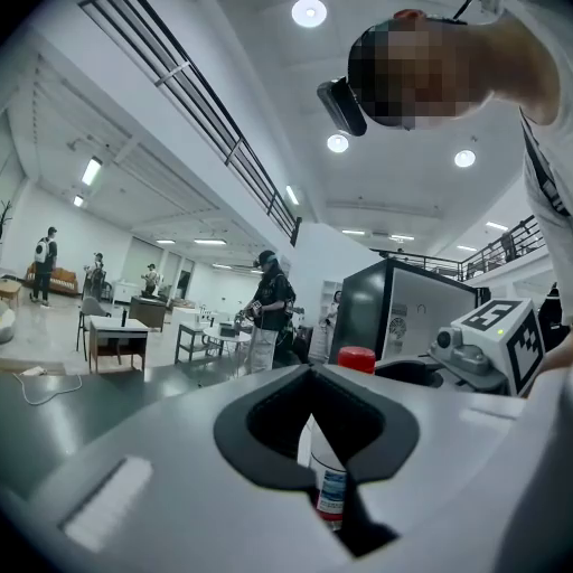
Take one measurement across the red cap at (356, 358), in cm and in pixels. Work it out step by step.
Actual size ~ 3.2 cm
Opposite edges: (339, 353), (374, 363)
Size in pixels = sqrt((374 - 339)**2 + (363 - 353)**2) = 36 px
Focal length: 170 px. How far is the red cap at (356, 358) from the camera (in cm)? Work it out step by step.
Depth = focal length * actual size / size in pixels = 170 * 3.2 / 36 = 15.1 cm
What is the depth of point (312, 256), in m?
4.983
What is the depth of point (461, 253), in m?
6.200
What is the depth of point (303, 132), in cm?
361.5
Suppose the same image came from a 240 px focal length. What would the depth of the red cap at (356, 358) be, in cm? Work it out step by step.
Depth = focal length * actual size / size in pixels = 240 * 3.2 / 36 = 21.3 cm
